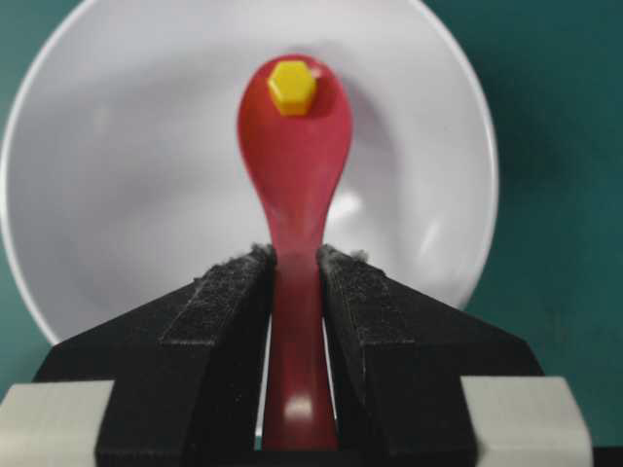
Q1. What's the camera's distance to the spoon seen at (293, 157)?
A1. The depth is 7.5 inches.

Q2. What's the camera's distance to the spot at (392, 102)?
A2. The depth is 8.7 inches.

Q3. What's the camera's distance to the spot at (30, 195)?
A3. The depth is 8.3 inches.

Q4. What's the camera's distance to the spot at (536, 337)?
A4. The depth is 10.0 inches.

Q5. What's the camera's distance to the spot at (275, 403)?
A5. The depth is 5.5 inches.

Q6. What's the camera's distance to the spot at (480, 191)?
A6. The depth is 7.8 inches.

